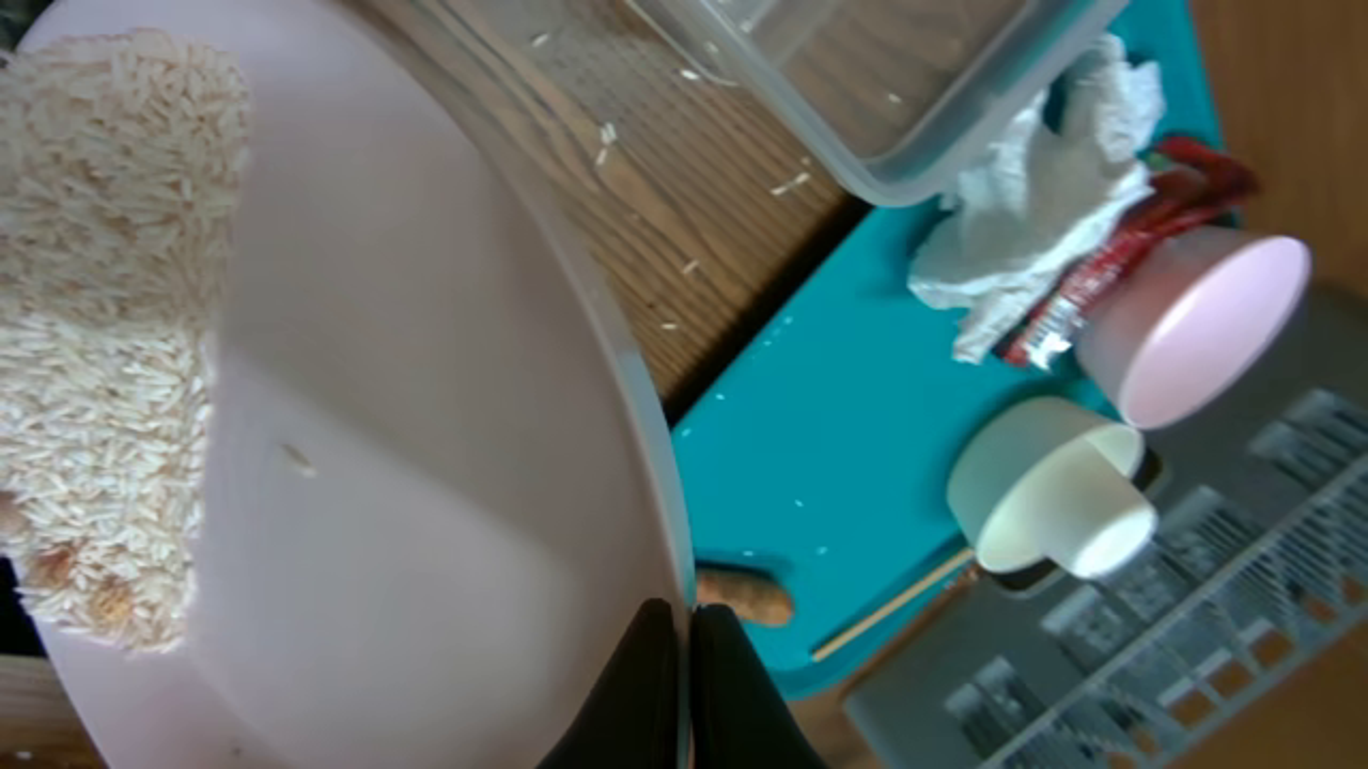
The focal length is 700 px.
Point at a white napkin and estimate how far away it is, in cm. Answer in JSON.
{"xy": [1052, 184], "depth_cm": 26.1}
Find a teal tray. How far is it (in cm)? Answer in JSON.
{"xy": [824, 434], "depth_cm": 36.7}
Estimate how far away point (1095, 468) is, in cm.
38.7
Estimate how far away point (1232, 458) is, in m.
0.485
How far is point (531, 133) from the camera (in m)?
0.222
